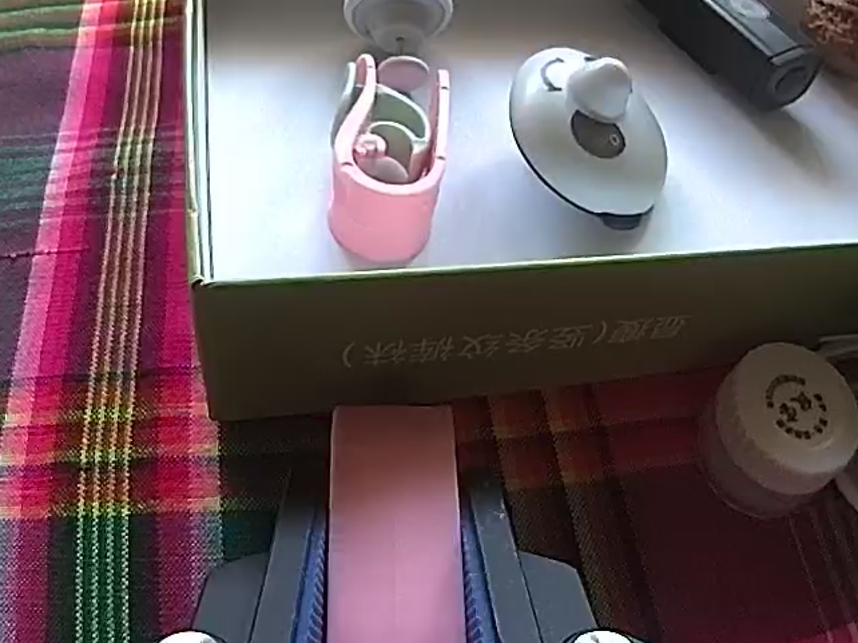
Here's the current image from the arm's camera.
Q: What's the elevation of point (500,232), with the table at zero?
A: Approximately 0 mm.
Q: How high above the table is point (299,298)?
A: Approximately 35 mm.
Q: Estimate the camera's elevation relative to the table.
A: Approximately 123 mm.
